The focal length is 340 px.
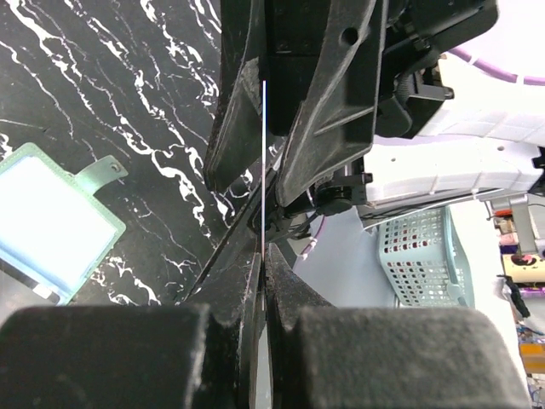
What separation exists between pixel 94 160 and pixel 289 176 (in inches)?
9.23

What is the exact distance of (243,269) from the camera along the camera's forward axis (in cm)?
10.6

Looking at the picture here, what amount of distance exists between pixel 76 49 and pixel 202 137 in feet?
0.531

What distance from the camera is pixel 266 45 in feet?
0.596

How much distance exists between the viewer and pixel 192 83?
0.433 metres

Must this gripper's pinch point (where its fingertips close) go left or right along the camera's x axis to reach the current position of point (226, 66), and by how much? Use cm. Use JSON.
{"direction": "left", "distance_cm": 1.9}

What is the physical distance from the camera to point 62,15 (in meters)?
0.309

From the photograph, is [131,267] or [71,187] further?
[131,267]

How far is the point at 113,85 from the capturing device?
0.337m

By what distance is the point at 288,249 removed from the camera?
1.735 feet

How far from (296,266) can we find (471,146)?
295 millimetres

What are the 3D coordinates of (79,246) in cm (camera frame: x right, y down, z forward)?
(-15.1, 3.2, 26.8)

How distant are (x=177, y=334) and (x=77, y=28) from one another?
15.07 inches

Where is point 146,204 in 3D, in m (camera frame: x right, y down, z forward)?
(-0.122, -0.003, 0.339)

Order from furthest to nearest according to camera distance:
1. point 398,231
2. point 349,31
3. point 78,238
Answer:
point 398,231 → point 78,238 → point 349,31

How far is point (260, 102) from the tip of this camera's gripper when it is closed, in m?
0.085

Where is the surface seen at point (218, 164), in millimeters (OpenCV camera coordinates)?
(-23, -20, 157)

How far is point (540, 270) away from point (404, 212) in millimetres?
2406

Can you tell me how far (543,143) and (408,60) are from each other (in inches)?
8.12

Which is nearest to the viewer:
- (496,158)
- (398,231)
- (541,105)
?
(541,105)

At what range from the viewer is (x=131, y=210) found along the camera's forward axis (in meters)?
0.324

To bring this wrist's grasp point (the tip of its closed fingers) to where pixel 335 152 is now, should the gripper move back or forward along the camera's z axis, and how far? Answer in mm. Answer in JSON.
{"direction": "forward", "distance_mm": 32}

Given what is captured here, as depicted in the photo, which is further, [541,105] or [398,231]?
[398,231]

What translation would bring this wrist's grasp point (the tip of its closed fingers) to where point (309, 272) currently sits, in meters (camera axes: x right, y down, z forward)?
(0.074, 0.091, 0.415)

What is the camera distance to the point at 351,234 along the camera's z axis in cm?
74.2

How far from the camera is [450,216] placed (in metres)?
0.784

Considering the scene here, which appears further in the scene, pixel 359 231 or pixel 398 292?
pixel 398 292
